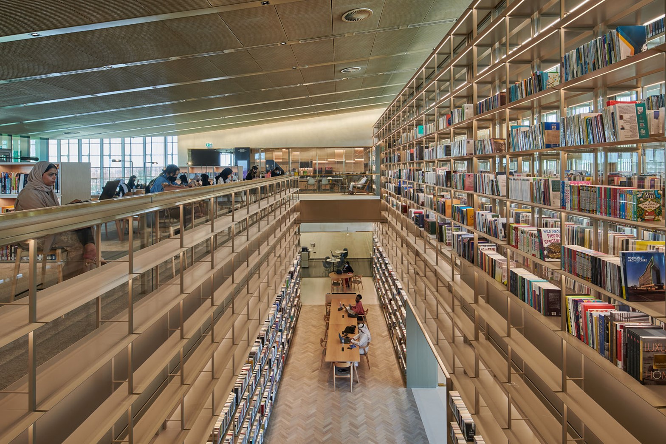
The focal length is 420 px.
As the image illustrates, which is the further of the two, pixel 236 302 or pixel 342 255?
pixel 342 255

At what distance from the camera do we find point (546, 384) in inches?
111

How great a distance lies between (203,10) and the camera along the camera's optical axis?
4.38 metres

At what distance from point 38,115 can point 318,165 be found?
432 inches

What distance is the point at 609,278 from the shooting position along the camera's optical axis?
7.65 ft

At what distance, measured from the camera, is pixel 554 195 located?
298 cm

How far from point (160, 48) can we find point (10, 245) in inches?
193

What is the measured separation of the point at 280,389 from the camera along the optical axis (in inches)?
336

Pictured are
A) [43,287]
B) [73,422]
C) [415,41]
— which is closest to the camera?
[43,287]

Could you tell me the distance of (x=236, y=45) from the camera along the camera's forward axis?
5.83 meters

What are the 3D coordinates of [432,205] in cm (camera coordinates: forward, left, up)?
(670, -160, 27)

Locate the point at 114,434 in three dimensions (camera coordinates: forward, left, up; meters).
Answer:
(2.41, 1.26, -1.23)

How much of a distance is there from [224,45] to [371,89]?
6539mm

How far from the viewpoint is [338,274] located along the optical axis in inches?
555

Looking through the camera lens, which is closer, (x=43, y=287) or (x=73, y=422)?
(x=43, y=287)

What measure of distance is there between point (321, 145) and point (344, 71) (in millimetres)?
9344

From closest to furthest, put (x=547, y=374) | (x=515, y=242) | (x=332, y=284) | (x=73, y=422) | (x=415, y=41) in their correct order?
(x=73, y=422) → (x=547, y=374) → (x=515, y=242) → (x=415, y=41) → (x=332, y=284)

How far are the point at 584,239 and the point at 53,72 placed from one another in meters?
6.70

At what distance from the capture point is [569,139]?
2.78 metres

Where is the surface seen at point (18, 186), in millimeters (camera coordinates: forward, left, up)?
(6895, 5210, 592)

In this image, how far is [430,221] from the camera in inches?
253

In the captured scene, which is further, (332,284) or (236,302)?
(332,284)

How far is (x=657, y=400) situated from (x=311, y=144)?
656 inches
